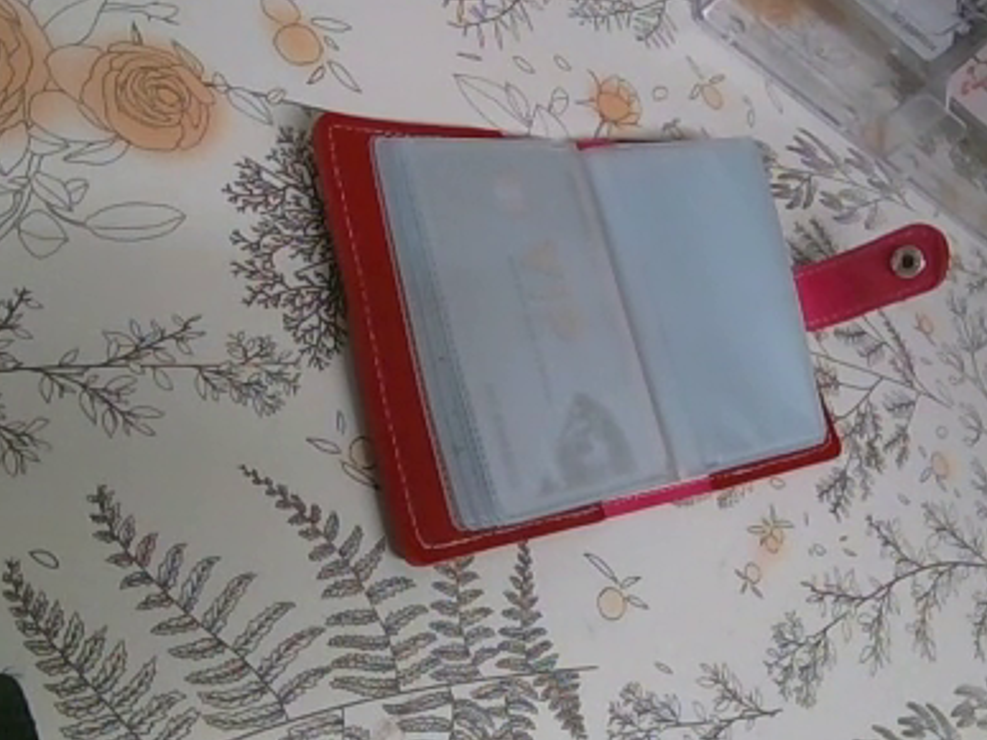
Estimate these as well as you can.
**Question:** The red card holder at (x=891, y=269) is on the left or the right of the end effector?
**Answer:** right

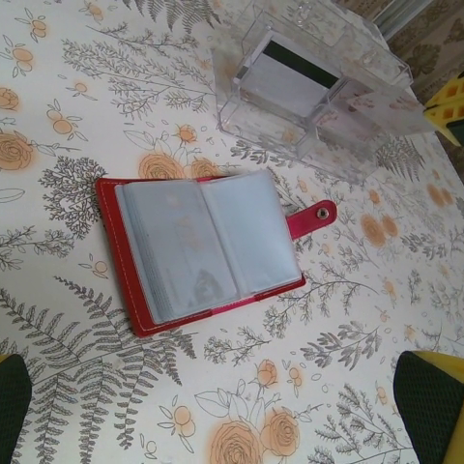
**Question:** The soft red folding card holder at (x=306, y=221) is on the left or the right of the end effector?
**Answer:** right

